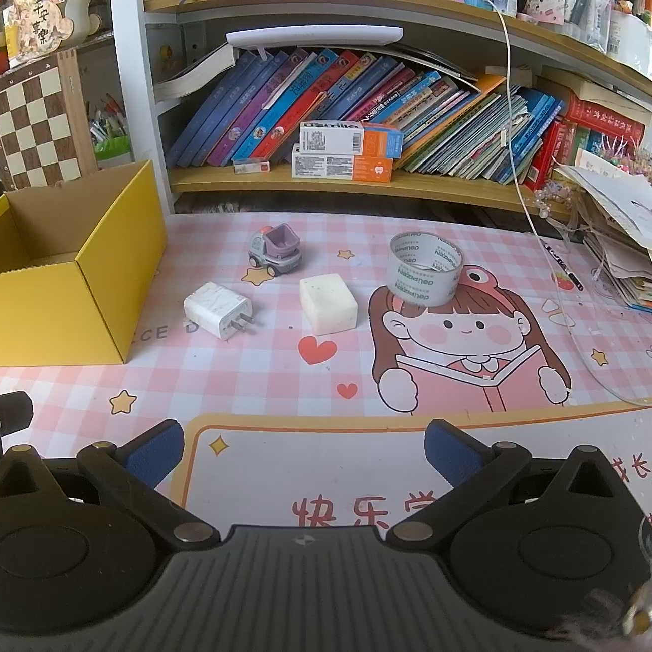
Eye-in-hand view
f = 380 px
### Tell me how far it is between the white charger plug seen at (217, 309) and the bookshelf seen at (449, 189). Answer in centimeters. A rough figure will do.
41

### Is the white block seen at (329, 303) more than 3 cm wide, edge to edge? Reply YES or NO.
YES

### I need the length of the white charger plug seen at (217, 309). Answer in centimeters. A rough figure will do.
6

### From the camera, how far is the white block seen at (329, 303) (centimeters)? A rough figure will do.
34

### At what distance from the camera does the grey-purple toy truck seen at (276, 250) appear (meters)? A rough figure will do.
0.39

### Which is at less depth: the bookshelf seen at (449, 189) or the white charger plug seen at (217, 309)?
white charger plug

